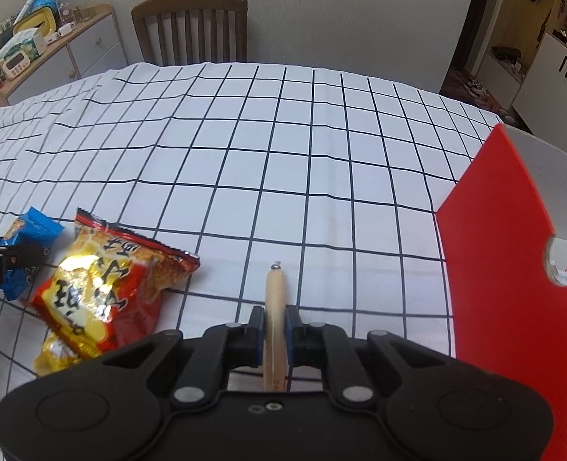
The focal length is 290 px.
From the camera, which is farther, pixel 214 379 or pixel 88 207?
pixel 88 207

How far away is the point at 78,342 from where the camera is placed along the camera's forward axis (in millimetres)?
119

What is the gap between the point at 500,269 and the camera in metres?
0.134

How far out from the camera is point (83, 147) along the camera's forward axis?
10.35 inches

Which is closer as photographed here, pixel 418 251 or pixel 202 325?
pixel 202 325

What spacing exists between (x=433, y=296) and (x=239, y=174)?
0.605 ft

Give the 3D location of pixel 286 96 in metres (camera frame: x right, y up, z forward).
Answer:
(0.004, 0.156, 0.309)

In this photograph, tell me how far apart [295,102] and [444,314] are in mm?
260

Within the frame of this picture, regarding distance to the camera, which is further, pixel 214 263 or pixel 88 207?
pixel 88 207

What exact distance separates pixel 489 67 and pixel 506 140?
2.791m

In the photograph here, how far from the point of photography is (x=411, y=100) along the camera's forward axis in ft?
1.071

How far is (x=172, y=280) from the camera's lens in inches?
6.47

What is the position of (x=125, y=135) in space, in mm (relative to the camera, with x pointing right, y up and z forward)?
(-174, 108, 270)

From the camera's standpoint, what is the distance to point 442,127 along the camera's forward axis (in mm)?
301

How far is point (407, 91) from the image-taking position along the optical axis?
13.41 inches

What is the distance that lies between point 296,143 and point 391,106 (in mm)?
149

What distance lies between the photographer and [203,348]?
76 millimetres
